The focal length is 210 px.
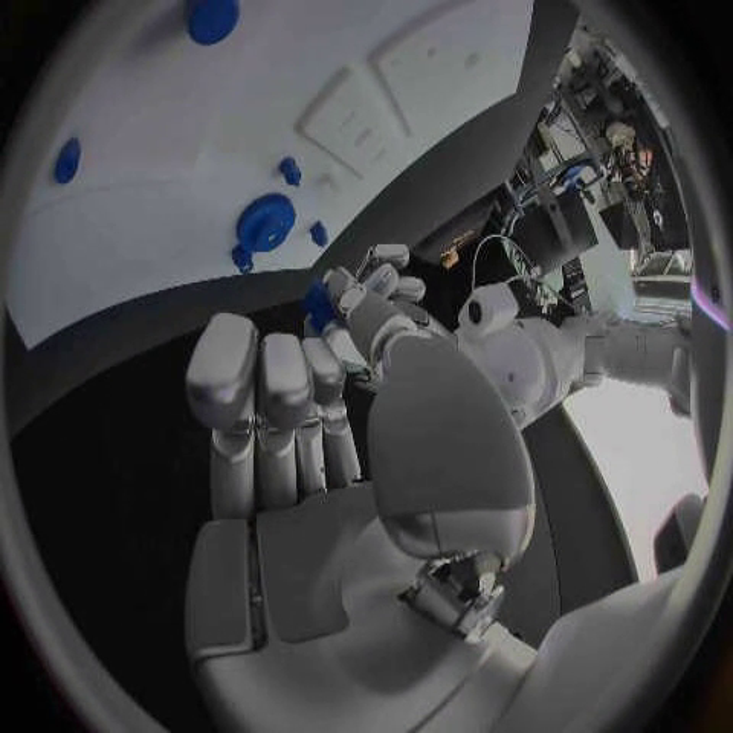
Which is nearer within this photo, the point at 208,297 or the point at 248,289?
the point at 208,297

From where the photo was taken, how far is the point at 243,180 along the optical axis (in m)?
0.119

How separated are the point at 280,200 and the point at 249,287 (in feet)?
0.510

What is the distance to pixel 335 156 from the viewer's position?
150mm

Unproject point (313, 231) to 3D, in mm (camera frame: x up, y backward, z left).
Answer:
(134, -234, 59)

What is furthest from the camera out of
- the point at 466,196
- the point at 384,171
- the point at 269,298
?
the point at 466,196

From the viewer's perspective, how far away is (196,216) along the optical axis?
112 mm

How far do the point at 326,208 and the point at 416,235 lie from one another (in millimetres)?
419

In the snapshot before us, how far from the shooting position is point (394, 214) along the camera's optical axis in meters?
0.353

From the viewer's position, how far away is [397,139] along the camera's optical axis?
0.162 meters

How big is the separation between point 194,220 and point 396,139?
0.648 ft

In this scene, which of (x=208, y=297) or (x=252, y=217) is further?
(x=208, y=297)

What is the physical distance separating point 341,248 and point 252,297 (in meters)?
0.173

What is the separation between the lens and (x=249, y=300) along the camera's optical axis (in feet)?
0.997

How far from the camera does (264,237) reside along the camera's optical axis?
0.551 feet

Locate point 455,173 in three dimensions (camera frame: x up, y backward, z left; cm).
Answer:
(29.3, -30.4, -18.0)

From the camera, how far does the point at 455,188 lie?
0.365 meters
